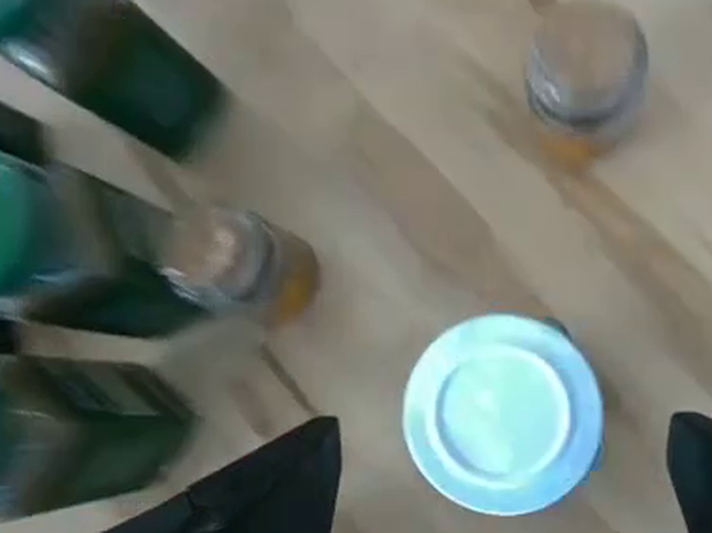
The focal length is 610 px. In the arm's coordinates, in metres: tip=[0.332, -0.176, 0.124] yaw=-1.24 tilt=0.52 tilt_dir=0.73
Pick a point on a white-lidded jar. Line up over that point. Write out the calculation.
White-lidded jar: pixel (500, 411)
Going straight down, the gripper lands at: (526, 431)
Offset right in the picture ≈ -0.008 m
Offset up in the picture ≈ 0.006 m
Picture right, in the arm's axes = (cos(yaw), sin(yaw)) = (cos(-1.24), sin(-1.24)) = (0.325, -0.946)
Picture up, in the arm's axes = (-sin(yaw), cos(yaw)) = (0.946, 0.325)
Move = offset right · picture right + offset up · picture up = -0.008 · (0.325, -0.946) + 0.006 · (0.946, 0.325) = (0.003, 0.010) m
Goal = tip + move = (0.332, -0.176) + (0.003, 0.010) = (0.335, -0.166) m
Length of the move = √(0.003² + 0.010²) = 0.010 m
Already lined up (within 0.02 m)? 0.010 < 0.02, so yes
